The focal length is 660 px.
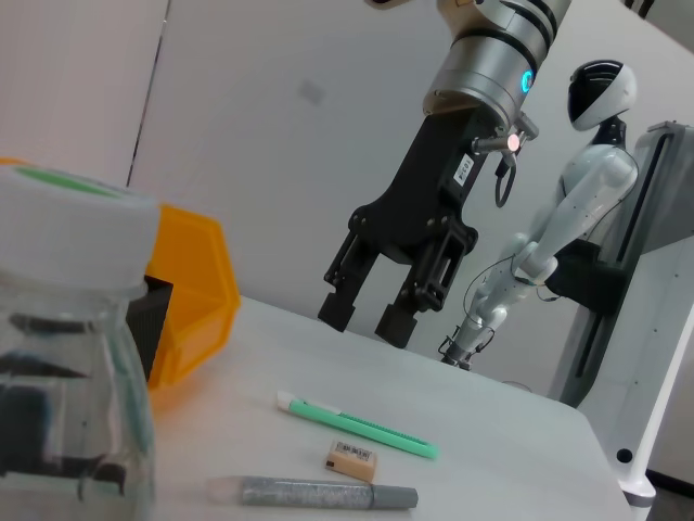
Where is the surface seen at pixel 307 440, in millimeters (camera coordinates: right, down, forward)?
(-23, 125, 466)

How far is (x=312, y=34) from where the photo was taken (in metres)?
0.78

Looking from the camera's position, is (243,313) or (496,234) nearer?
(243,313)

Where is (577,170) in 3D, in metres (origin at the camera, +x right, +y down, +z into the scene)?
(0.676, -0.263, 1.896)

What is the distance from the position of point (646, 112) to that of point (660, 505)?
1.44 meters

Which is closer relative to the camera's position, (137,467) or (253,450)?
(137,467)

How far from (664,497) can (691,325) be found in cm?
104.3

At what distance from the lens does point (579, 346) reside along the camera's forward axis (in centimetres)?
195.1

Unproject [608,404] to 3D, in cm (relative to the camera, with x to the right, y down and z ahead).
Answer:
(76.2, 40.1, 189.1)

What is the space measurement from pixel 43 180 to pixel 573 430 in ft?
2.08

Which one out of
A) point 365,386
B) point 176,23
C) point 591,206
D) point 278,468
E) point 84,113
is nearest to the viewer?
point 278,468

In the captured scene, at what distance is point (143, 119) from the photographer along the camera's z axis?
830 mm

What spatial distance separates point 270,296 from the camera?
2.730ft

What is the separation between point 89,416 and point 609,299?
193.3 centimetres

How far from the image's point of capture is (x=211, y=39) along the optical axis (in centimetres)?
80.4

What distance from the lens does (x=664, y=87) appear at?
7.568 feet

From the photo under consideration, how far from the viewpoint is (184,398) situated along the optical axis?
1.562 feet

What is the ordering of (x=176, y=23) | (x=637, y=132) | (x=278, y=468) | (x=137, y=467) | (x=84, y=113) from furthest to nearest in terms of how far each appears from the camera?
(x=637, y=132) > (x=176, y=23) > (x=84, y=113) > (x=278, y=468) > (x=137, y=467)

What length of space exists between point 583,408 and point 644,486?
29.5 centimetres

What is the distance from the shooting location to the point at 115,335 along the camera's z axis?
5.26 inches

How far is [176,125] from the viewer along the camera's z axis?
0.82 m

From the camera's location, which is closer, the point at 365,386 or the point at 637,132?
the point at 365,386

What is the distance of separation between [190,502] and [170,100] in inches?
23.05
